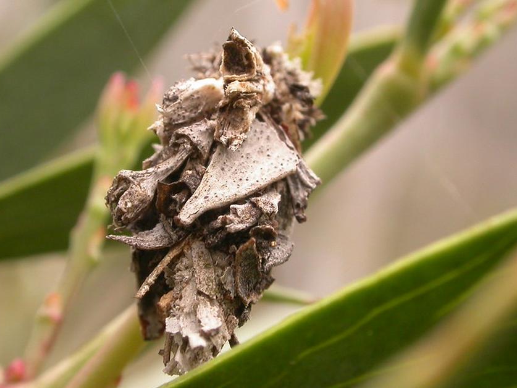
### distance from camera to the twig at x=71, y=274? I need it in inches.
about 2.9in

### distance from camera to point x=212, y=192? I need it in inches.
about 2.1in

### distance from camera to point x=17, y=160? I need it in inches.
about 4.2in

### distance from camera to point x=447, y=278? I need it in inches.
about 2.3in

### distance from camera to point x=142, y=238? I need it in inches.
about 2.2in

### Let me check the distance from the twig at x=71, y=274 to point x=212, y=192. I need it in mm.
about 23mm

